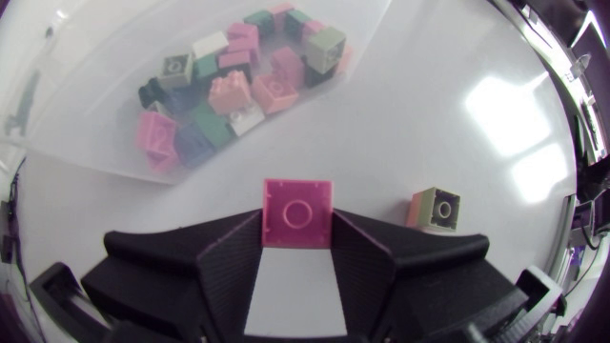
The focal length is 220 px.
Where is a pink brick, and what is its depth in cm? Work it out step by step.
Pixel: (297, 211)
Opposite edges: (296, 248), (298, 180)
Size in the image = √((298 - 296)² + (248 - 180)²) = 68 px
True size ≈ 3.1 cm
Depth = focal length · true size / size in the image = 220 · 3.1 / 68 = 10.0 cm
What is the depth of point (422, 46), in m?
0.25
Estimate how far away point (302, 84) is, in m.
0.18
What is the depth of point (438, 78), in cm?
23.2
